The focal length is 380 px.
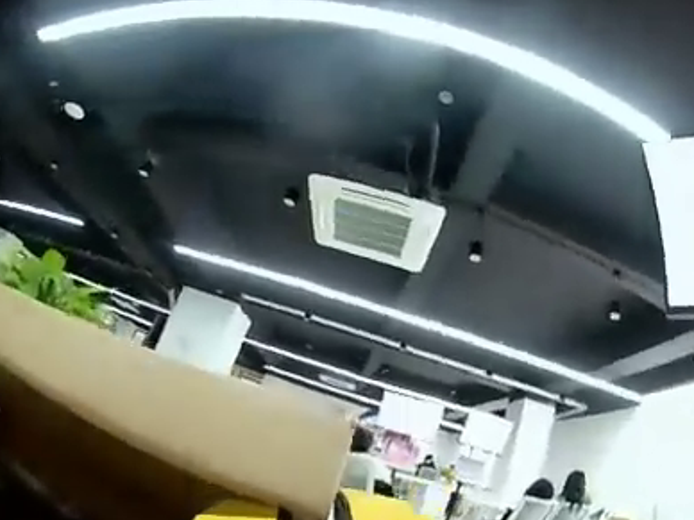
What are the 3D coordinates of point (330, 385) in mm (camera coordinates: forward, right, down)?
(5905, -255, 2036)

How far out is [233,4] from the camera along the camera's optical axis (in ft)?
4.986

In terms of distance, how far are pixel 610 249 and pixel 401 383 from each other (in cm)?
422.4

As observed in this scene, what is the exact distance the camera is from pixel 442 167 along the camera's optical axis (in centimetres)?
252.9

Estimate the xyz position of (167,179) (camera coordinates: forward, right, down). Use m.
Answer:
(3.265, -1.679, -0.826)

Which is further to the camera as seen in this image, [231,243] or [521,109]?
[231,243]

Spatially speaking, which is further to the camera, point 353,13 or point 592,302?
point 592,302

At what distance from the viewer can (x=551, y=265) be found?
2.947 m

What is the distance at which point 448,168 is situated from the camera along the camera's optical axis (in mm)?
2530

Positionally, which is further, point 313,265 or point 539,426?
point 539,426

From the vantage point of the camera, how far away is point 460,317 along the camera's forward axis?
4082 mm

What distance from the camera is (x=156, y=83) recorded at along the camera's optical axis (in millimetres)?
2310

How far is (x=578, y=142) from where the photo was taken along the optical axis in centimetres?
196.4

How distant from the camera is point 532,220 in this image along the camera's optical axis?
8.707ft

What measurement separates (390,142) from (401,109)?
0.279 metres

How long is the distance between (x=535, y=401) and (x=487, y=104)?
5160 mm

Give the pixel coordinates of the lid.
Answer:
[145,395]

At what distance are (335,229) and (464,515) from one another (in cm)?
339.8
